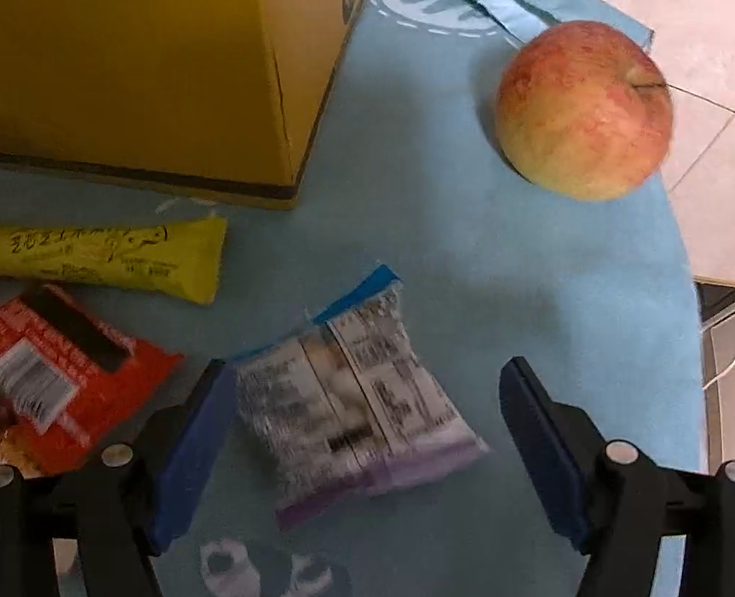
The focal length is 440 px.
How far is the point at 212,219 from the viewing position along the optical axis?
166 millimetres

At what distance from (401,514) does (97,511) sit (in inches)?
3.92

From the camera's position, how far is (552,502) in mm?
78

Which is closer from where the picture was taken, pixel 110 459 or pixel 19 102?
pixel 110 459

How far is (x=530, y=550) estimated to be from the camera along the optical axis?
4.98 inches

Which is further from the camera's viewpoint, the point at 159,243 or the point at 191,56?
the point at 159,243

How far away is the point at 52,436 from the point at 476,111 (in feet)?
0.76

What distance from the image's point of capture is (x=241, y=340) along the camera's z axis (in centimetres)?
15.5

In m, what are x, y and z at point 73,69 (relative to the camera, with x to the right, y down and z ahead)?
(-0.101, -0.074, 0.110)

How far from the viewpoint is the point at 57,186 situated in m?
0.18

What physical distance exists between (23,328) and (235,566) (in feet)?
0.36

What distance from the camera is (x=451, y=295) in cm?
16.5

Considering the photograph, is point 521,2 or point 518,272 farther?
point 521,2

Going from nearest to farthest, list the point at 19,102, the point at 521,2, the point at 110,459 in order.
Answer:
the point at 110,459 → the point at 19,102 → the point at 521,2

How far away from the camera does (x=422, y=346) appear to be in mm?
156

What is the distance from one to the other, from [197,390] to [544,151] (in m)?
0.15

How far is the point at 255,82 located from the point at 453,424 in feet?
0.40

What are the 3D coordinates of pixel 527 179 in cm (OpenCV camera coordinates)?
(7.3, -5.3, 18.6)

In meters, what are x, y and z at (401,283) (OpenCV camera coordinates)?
(0.013, -0.005, 0.165)

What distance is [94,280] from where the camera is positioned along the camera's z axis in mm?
145

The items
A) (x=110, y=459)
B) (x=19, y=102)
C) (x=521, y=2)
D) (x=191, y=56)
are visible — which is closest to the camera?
(x=110, y=459)

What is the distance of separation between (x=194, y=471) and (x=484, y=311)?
0.385 ft

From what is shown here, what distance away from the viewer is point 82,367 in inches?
4.80
